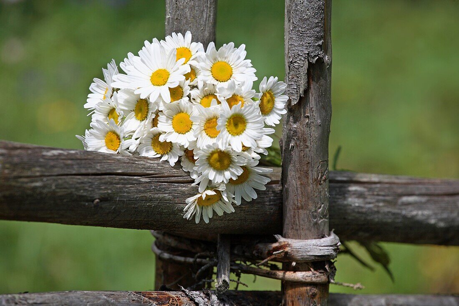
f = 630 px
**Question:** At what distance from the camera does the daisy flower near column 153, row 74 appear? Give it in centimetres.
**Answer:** 47.2 centimetres.

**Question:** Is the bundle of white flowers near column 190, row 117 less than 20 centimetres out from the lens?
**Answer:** No.

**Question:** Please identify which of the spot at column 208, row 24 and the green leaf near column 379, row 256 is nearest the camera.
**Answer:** The spot at column 208, row 24.

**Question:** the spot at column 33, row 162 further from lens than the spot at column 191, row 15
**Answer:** No.

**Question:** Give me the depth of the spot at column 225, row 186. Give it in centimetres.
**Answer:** 47.3 centimetres.

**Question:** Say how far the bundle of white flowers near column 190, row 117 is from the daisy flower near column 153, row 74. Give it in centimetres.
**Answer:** 4.4 centimetres.

